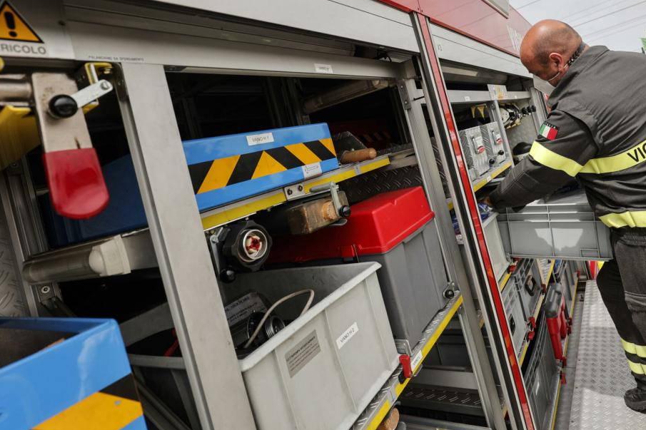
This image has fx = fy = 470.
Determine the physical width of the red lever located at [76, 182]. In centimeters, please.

roughly 7.9 centimeters

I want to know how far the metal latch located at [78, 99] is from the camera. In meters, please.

Approximately 0.691 meters.

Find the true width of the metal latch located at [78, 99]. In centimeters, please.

Roughly 2.4 centimeters.

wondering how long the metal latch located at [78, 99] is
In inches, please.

4.0 inches or so.

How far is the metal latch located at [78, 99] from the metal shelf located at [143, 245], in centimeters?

The distance is about 27.1 centimeters.

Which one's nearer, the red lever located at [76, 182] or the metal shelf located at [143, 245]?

The red lever, by the look of it.

